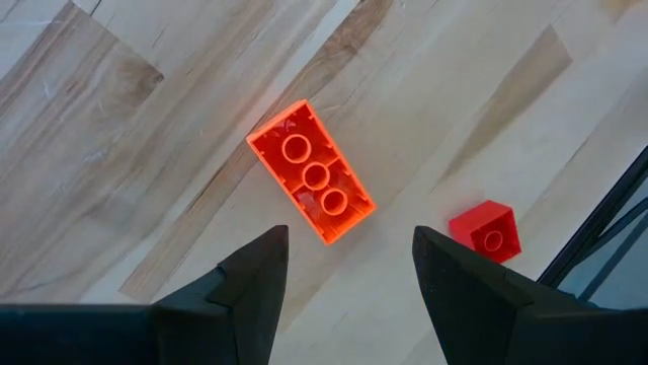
If you measured from the camera, would the orange-red block located at (296,148) or the small red block located at (482,228) be closer? Reply in plain English.

Comparing the orange-red block located at (296,148) with the small red block located at (482,228), the nearer to the camera is the orange-red block.

Quick check: how far is the small red block located at (482,228) from the orange-red block located at (296,148)? I need it in centimetres. Reply in plain English.

The segment joining the small red block located at (482,228) and the orange-red block located at (296,148) has a length of 12.1 centimetres.

I'd like the real length of the orange-red block located at (296,148), please. I need it in centimetres. Reply in plain English.

The longest measurement of the orange-red block located at (296,148) is around 6.4 centimetres.

How far should the jaws open to grab the orange-red block located at (296,148)? I need it in centimetres. Reply in plain English.

To grasp the orange-red block located at (296,148), the gripper must open about 3.2 centimetres.

